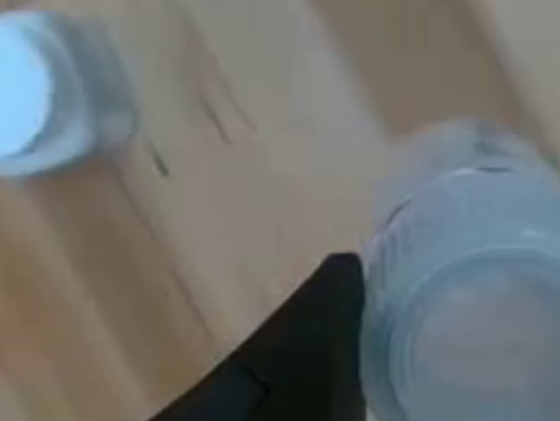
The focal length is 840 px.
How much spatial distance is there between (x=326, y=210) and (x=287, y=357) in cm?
25.2

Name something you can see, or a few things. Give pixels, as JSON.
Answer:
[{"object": "clear bottle", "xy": [496, 321]}]

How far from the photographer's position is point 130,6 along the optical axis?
324 millimetres

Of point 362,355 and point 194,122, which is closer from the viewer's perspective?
point 362,355

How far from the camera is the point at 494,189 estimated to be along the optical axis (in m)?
0.093

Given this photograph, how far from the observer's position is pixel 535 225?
8.6 cm

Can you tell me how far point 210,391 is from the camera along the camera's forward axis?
72 mm

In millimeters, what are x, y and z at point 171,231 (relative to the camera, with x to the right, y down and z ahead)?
(-41, 7, 334)

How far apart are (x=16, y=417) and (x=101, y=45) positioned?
14.9 cm

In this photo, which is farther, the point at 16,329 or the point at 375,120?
the point at 16,329

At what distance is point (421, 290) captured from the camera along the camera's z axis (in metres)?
0.085

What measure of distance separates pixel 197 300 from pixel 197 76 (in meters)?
0.087

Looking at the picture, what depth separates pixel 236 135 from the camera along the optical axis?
327 millimetres

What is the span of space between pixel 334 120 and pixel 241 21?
51 mm

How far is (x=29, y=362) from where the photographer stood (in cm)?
34.5

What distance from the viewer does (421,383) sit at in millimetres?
87

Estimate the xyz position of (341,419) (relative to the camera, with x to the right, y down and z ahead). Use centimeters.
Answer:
(0.6, 2.0, 8.2)
